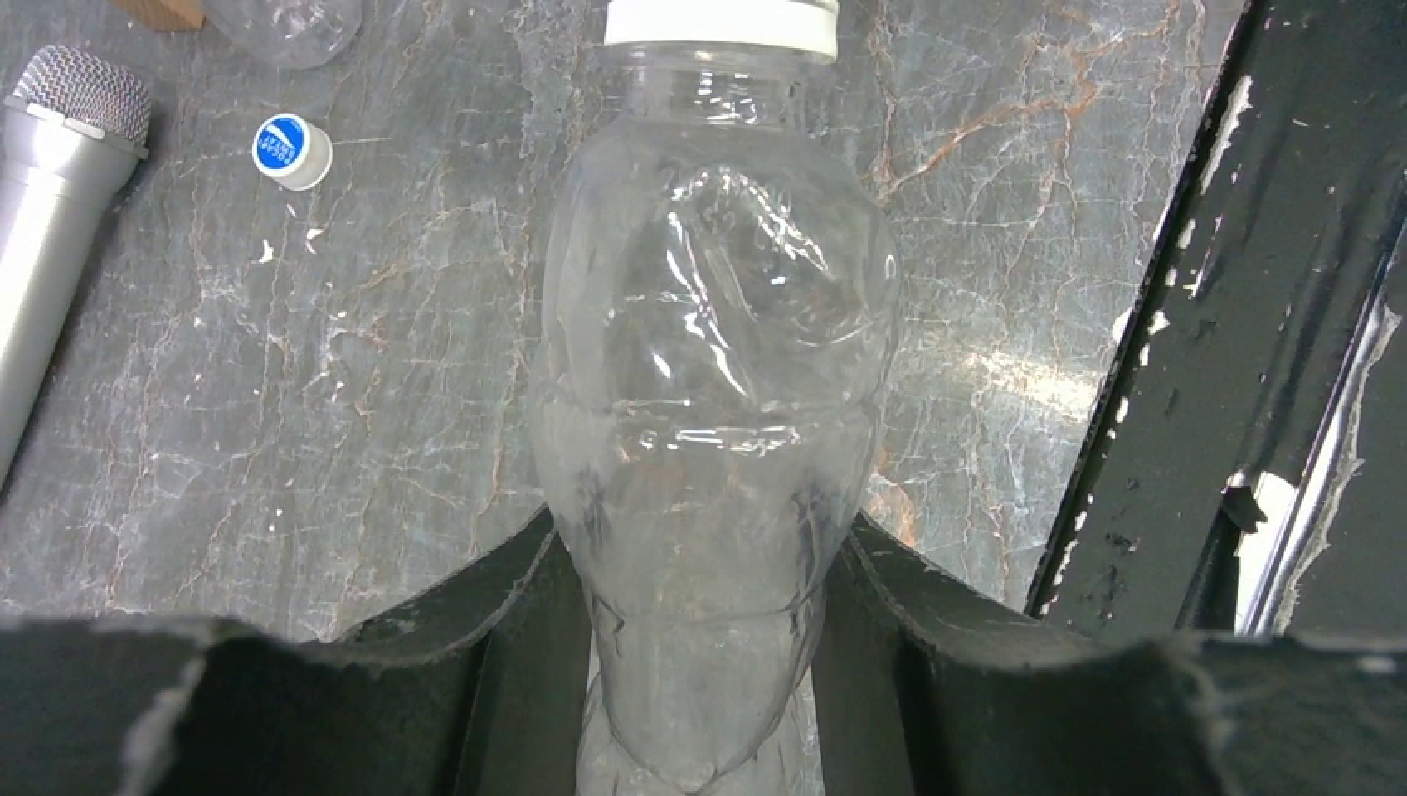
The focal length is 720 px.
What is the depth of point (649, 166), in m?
0.086
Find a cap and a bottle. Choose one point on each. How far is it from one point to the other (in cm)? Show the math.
Cap: pixel (291, 150), depth ≈ 31.1 cm
Bottle: pixel (296, 33), depth ≈ 33.5 cm
Gap across the image ≈ 6.5 cm
Depth gap = 33.5 - 31.1 = 2.4 cm
Straight-line distance = √(gap across the image² + depth gap²) = √(6.5² + 2.4²) = 6.9 cm
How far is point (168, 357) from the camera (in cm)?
32.8
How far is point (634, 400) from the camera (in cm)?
8.5
